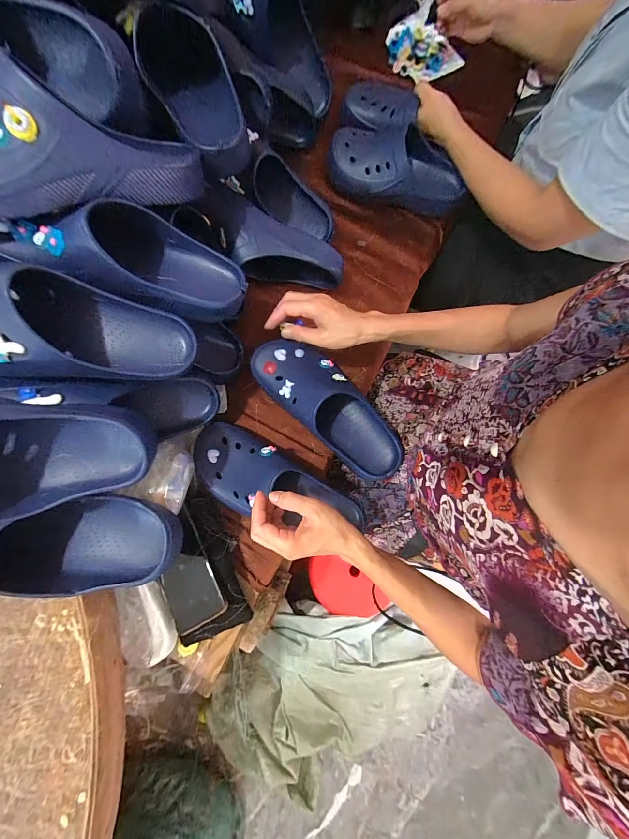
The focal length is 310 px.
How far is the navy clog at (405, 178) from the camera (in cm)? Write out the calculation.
Endpoints: (328, 156), (466, 188)
Physical size ≈ 26.2 cm
Apparent size = √((466 − 328)² + (188 − 156)²) = 142 px
Depth = focal length × physical size / apparent size = 310 × 26.2 / 142 = 57.2 cm
